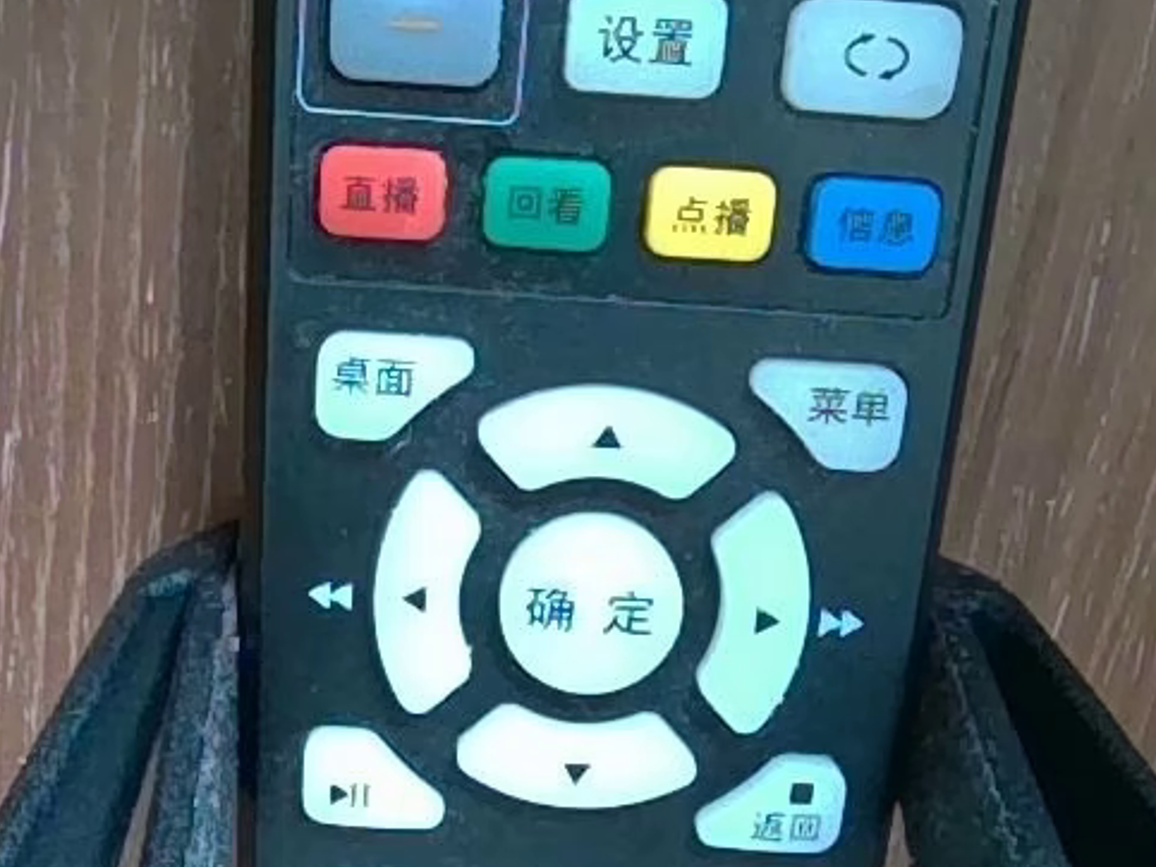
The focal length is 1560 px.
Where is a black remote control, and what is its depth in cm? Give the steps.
Pixel: (587, 619)
Endpoints: (249, 596), (914, 612)
Size in pixels = sqrt((914 - 249)^2 + (612 - 596)^2) = 665 px
True size: about 4.4 cm
Distance from the camera = focal length * true size / size in pixels = 1560 * 4.4 / 665 = 10.3 cm
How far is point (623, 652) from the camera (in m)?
0.10
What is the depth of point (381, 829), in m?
0.11
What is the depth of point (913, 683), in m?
0.10
